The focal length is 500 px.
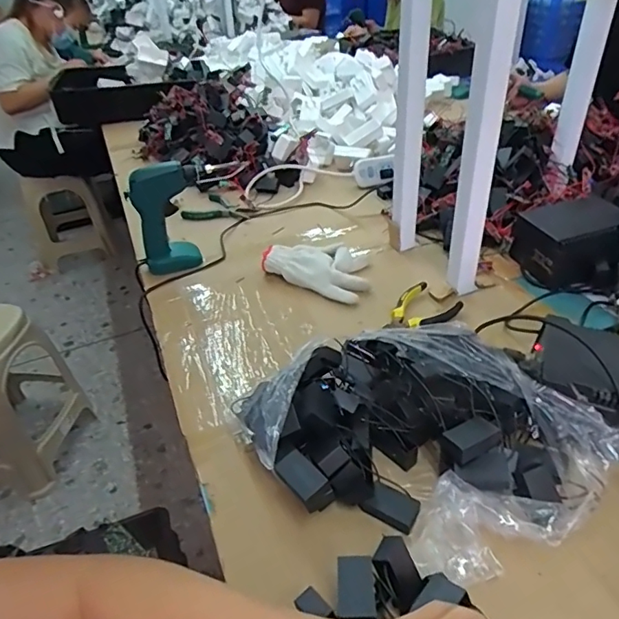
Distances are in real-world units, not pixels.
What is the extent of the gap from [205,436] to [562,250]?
22.15 inches

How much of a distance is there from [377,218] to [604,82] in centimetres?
97.1

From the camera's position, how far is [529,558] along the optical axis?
0.440 m

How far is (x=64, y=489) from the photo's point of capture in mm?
1394

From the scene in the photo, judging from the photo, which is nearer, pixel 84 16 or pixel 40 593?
pixel 40 593

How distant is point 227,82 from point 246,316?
89.8 centimetres

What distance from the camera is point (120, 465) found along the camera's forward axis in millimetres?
1449

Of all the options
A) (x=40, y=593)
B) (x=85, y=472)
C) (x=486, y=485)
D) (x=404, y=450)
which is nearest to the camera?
(x=40, y=593)

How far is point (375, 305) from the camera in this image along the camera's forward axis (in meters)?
0.738

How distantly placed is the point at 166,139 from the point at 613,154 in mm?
967

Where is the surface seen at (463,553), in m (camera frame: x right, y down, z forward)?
(0.132, 0.210, 0.431)

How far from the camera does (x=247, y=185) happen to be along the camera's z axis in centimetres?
109.1

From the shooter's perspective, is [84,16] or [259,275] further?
[84,16]

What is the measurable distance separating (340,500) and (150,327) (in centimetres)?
41.6

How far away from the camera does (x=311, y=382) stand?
53.9cm

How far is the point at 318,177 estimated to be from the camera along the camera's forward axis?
43.56 inches

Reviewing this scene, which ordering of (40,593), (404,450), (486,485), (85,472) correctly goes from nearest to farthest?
1. (40,593)
2. (486,485)
3. (404,450)
4. (85,472)

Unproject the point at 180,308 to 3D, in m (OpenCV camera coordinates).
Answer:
(-0.197, -0.002, 0.765)

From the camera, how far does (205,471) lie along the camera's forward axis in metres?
0.534

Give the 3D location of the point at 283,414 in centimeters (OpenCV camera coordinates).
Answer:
(-2.6, 10.4, 49.5)

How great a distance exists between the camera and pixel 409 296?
2.425 ft

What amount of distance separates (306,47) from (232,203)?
2.388 ft

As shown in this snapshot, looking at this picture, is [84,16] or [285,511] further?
[84,16]
